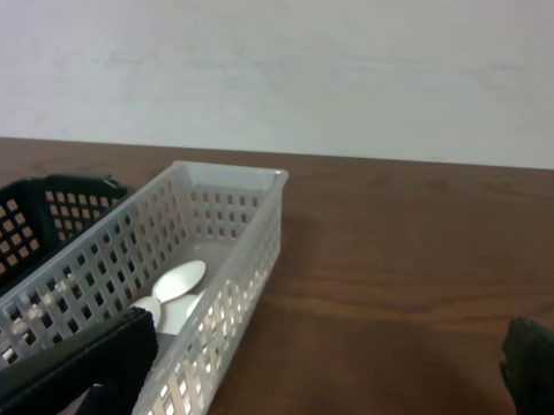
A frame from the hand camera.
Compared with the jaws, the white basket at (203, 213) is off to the left.
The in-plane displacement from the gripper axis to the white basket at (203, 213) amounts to 13.1 cm to the left and 10.0 cm down.
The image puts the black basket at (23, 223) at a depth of 34.3 cm.
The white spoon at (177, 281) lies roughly 28.9 cm from the fingertips.
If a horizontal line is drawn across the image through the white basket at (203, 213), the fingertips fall below it.
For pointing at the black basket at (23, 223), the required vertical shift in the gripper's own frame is down.
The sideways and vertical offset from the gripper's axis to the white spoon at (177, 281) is 14.0 cm to the left and 13.7 cm down.
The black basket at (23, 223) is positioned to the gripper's left.
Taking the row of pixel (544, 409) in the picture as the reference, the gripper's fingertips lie above it.
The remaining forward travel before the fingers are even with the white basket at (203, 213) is 28.1 cm.
